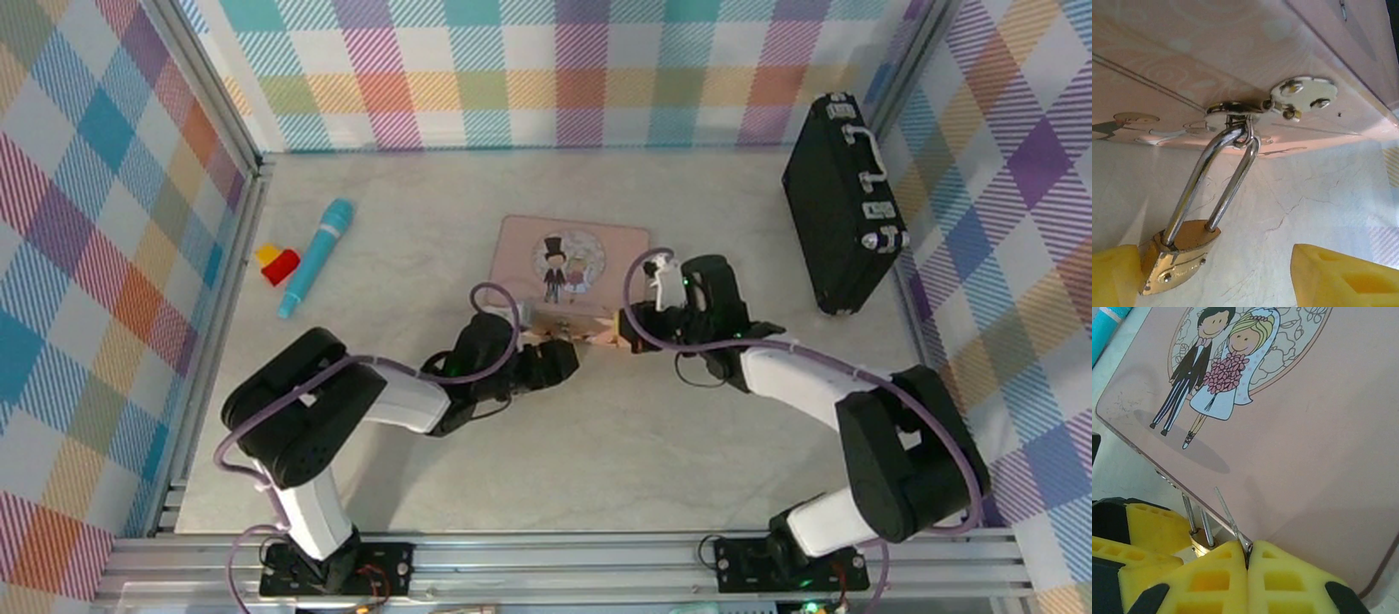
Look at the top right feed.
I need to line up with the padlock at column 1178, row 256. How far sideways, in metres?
My estimate is 0.013 m to the left.

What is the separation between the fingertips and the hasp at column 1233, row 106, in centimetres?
Roughly 5.5 cm.

